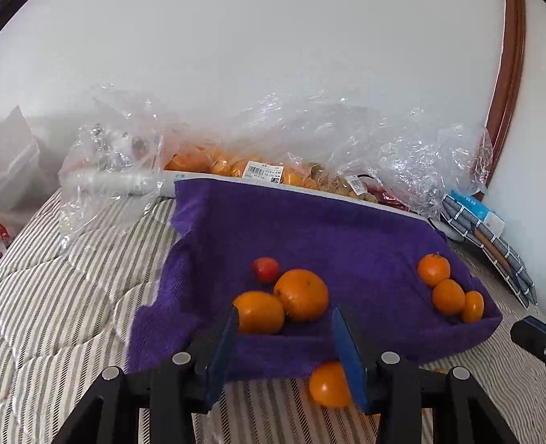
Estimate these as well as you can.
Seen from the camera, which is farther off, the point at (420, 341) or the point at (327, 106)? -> point at (327, 106)
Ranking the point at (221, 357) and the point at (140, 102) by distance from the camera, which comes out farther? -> point at (140, 102)
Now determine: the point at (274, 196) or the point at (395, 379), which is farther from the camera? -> point at (274, 196)
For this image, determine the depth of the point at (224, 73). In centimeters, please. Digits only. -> 37
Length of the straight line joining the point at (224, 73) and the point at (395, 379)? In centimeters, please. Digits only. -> 45
